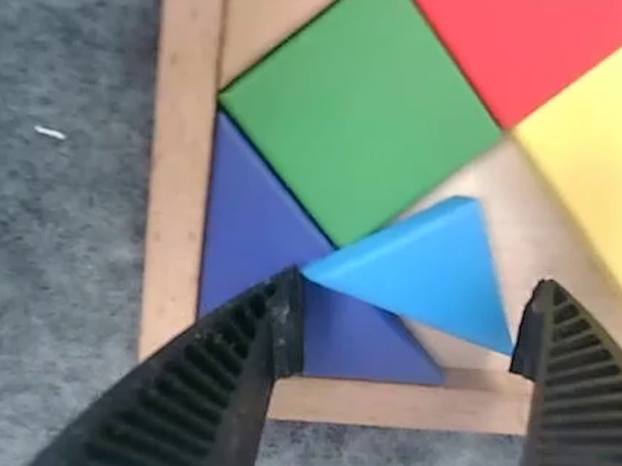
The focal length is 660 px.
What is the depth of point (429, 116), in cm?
11.6
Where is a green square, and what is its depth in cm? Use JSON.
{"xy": [355, 106], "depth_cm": 11.4}
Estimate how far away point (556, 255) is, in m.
0.131
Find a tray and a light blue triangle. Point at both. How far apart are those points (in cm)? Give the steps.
Tray: pixel (194, 56), depth ≈ 10.8 cm
Light blue triangle: pixel (429, 277), depth ≈ 12.1 cm
Offset across the image ≈ 5.5 cm
Depth offset = 12.1 - 10.8 = 1.3 cm
Distance = sqrt(offset across the image^2 + depth offset^2) = sqrt(5.5^2 + 1.3^2) = 5.7 cm
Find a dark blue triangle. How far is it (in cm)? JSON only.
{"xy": [248, 248], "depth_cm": 11.9}
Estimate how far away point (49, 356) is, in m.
0.128
